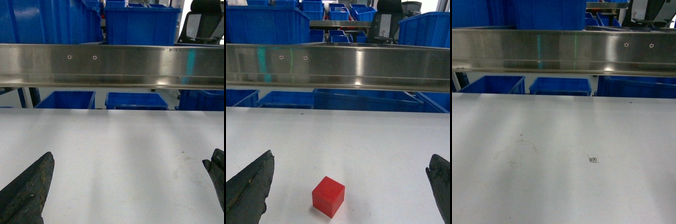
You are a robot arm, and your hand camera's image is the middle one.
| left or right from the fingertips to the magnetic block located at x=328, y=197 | Left |
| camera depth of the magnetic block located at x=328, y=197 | 0.25 m |
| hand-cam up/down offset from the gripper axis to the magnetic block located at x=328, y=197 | Down: 0.15 m |
